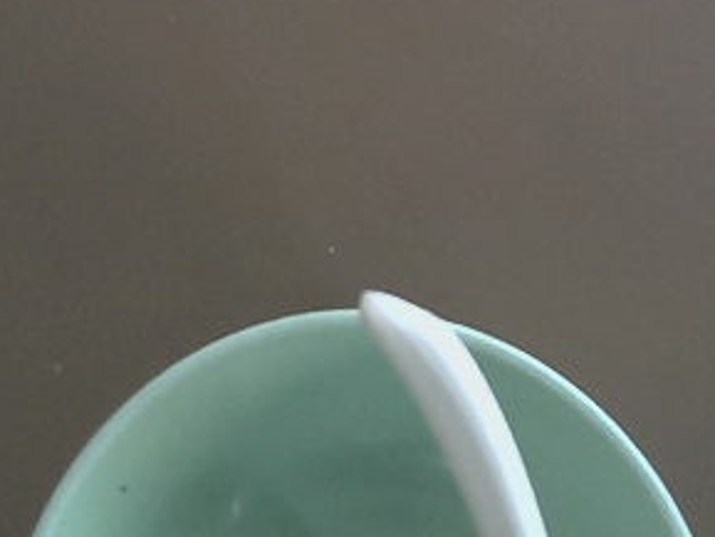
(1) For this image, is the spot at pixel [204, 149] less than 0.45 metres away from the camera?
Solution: Yes
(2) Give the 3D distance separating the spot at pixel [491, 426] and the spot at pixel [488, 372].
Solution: 5.1 centimetres
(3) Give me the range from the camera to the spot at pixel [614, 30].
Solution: 27.9 centimetres
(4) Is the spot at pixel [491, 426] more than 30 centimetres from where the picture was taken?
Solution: No
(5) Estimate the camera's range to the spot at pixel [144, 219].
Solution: 29.7 centimetres
